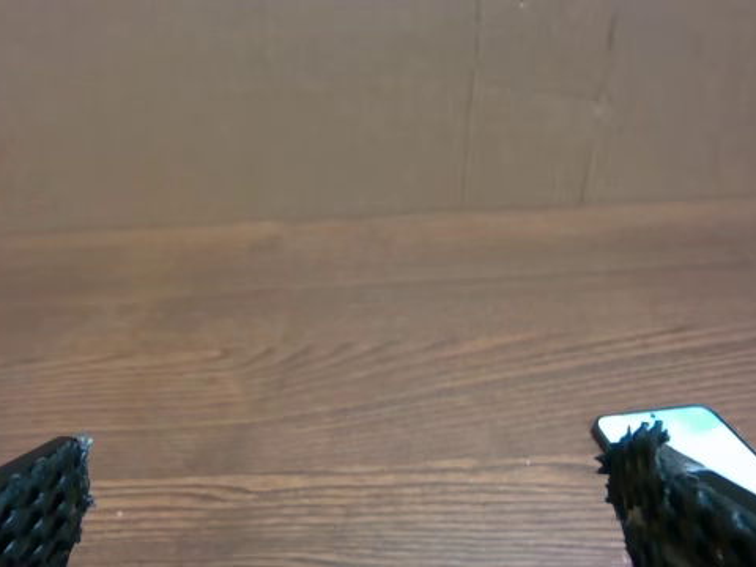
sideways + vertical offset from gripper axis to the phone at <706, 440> The gripper should go 21.3 centimetres right and 13.6 centimetres down.
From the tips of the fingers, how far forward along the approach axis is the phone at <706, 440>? 15.2 centimetres in the pointing direction.
